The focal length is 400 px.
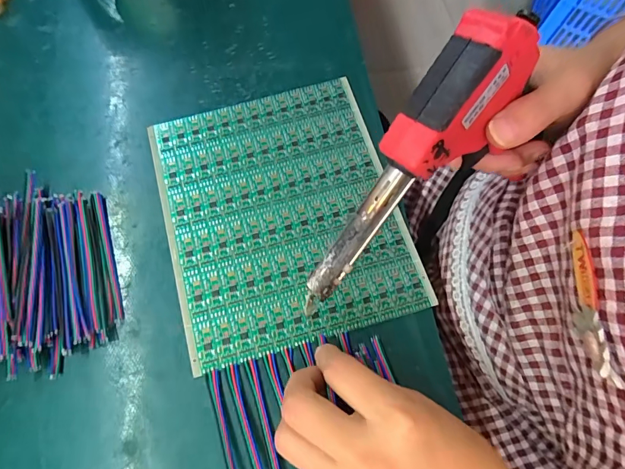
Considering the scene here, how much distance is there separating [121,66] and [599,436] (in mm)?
420

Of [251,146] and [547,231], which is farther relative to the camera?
[251,146]

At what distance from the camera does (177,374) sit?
0.811 feet

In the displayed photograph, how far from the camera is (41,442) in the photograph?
0.755ft

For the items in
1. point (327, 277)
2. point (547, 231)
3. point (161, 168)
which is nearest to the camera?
point (327, 277)

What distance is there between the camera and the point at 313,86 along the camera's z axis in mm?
325

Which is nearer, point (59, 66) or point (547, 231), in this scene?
point (547, 231)

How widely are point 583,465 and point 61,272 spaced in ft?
1.116

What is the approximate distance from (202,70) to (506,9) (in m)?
1.642

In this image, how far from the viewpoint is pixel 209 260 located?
0.273 meters

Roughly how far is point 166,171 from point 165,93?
0.078 metres

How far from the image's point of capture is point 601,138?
206 mm

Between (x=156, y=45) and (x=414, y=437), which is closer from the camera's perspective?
(x=414, y=437)

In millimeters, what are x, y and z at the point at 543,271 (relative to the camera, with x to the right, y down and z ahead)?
(151, 24, 266)

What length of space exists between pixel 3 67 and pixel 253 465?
36.4 centimetres

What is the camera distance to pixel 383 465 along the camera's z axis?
17.0 centimetres

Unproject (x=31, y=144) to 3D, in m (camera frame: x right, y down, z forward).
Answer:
(-0.218, -0.070, 0.299)

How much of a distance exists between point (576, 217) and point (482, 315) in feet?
0.434

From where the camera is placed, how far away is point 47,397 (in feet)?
0.781

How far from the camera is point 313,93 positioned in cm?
32.3

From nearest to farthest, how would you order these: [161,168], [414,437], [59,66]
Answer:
[414,437]
[161,168]
[59,66]

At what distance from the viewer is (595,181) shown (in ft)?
0.675

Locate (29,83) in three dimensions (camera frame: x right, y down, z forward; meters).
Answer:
(-0.235, -0.125, 0.319)
